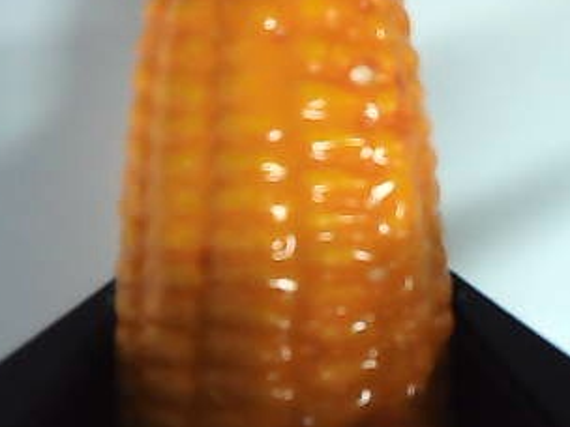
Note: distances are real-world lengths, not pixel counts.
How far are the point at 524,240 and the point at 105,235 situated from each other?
0.091 m

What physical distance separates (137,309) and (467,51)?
108mm

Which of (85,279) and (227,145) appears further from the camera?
(85,279)

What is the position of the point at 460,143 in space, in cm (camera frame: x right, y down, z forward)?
(3.8, -1.5, 18.5)

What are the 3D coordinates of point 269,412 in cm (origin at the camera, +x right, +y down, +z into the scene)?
(-0.2, 2.1, 9.3)

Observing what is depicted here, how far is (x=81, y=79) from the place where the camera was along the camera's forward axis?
17.2cm

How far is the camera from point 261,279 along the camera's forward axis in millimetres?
93

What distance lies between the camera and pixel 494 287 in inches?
7.46

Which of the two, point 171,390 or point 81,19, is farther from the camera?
point 81,19

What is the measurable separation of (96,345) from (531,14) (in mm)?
123

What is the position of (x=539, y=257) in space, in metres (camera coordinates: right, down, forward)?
(0.056, 0.010, 0.191)

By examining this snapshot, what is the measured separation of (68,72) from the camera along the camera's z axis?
172 millimetres

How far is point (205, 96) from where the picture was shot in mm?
97

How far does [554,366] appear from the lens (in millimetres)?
100

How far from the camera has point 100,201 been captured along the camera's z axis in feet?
0.577

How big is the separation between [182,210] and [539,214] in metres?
0.116

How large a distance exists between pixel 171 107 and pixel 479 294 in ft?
0.170

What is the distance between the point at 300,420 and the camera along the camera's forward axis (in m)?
0.093

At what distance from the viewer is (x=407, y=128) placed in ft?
0.333
